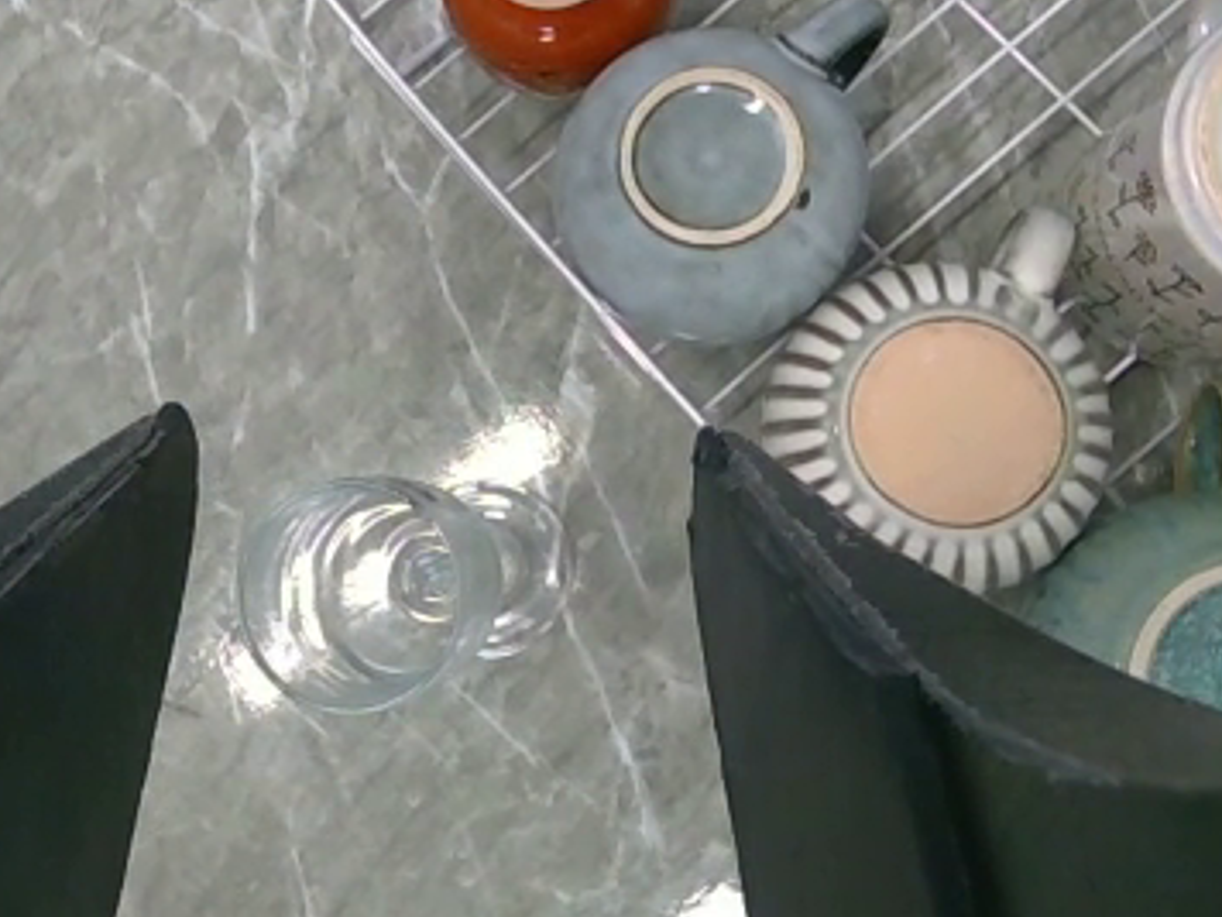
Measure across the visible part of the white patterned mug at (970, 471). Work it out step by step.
True span ≈ 9.6 cm
Opposite edges: (891, 270), (1014, 583)
Span in the image = √((1014 − 891)² + (583 − 270)²) = 336 px
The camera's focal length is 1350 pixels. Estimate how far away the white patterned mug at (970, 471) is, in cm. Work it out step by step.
Depth = focal length × true span ÷ span in the image = 1350 × 9.6 ÷ 336 = 38.6 cm
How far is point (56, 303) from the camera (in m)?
0.549
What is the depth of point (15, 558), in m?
0.101
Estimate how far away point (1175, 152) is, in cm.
34.7
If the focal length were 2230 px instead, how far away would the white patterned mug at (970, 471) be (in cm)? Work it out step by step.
Depth = focal length × true span ÷ span in the image = 2230 × 9.6 ÷ 336 = 63.7 cm
